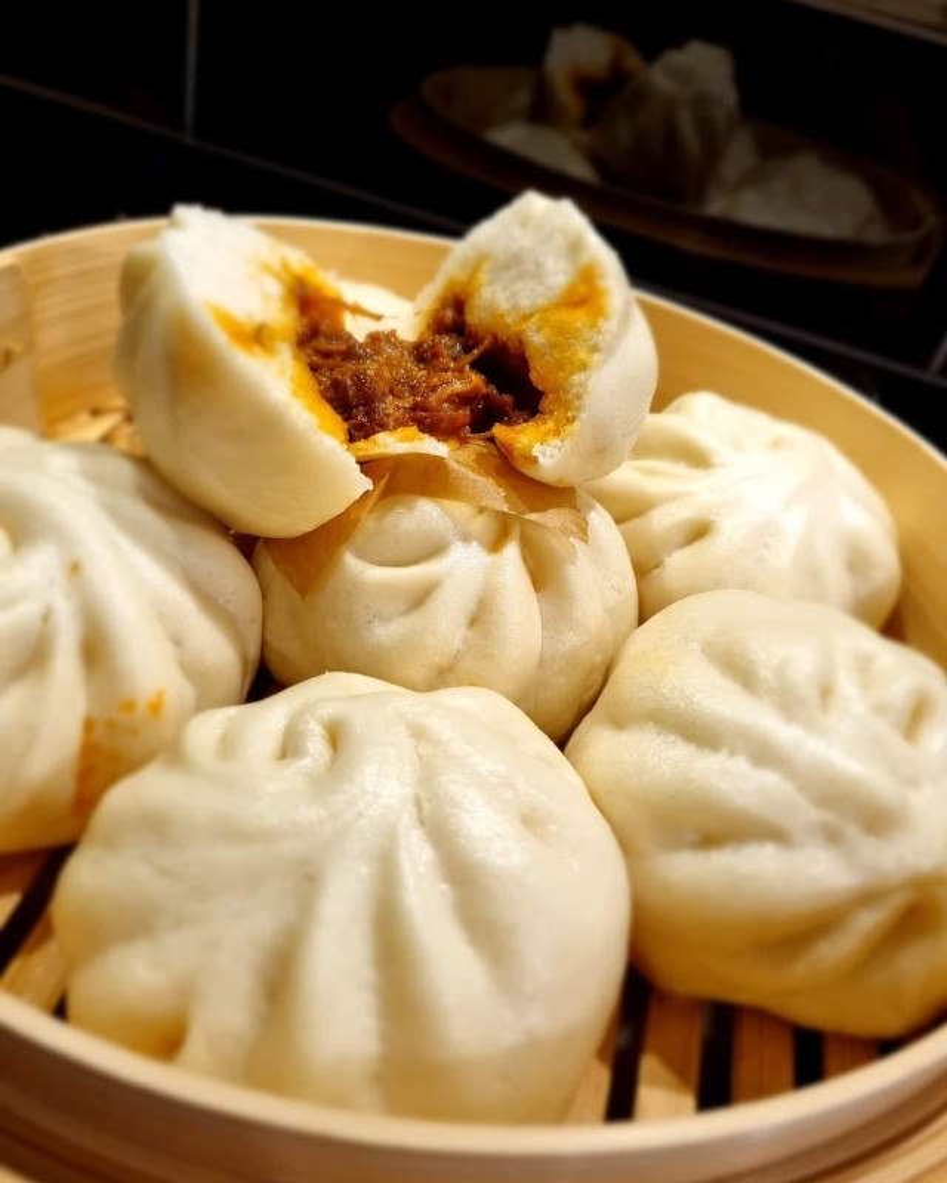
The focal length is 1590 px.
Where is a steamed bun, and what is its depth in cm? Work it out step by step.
Position in the image: (355, 905)
Edges: (62, 883), (626, 927)
Size in pixels = sqrt((626 - 62)**2 + (927 - 883)**2) = 566 px
True size ~ 8.9 cm
Distance = focal length * true size / size in pixels = 1590 * 8.9 / 566 = 25.0 cm
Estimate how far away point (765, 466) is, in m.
0.351
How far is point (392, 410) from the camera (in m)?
0.305
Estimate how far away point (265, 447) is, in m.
0.282
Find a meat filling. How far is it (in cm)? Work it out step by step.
Position in the image: (415, 377)
Edges: (305, 357), (539, 401)
Size in pixels = sqrt((539 - 305)**2 + (401 - 357)**2) = 238 px
True size ~ 4.7 cm
Distance = focal length * true size / size in pixels = 1590 * 4.7 / 238 = 31.4 cm
